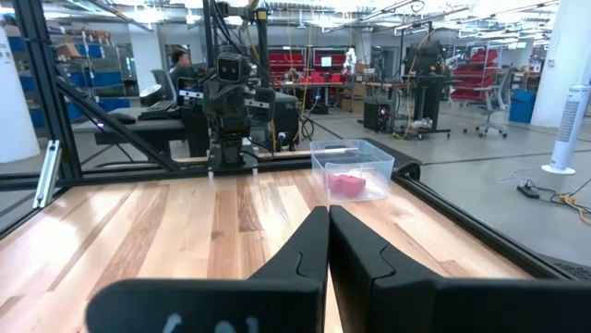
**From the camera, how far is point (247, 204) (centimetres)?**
Roughly 57.7 cm.

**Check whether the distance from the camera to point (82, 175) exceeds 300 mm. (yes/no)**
Yes.

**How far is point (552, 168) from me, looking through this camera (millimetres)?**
Roughly 3281 mm.

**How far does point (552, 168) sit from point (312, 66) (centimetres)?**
Roughly 352.6 cm.

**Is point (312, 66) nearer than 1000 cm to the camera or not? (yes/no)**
Yes.

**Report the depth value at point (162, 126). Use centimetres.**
Roughly 105.9 cm.

